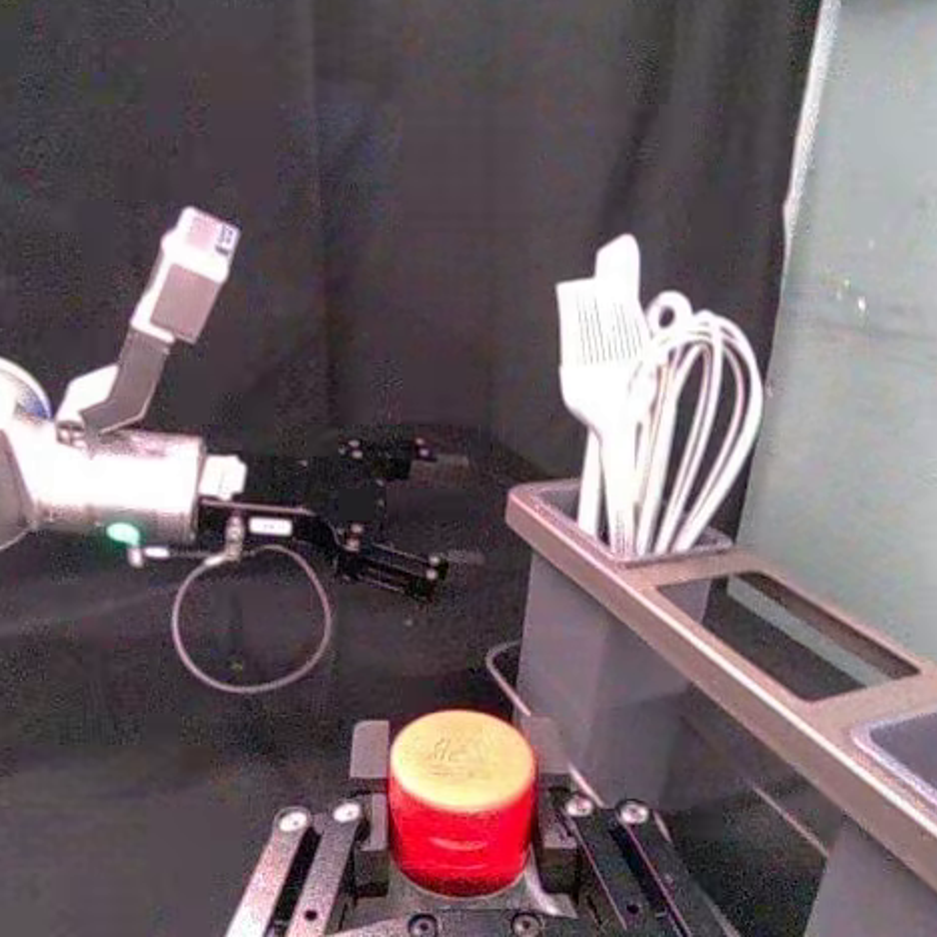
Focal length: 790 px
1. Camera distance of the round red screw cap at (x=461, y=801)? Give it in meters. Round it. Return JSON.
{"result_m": 0.12}
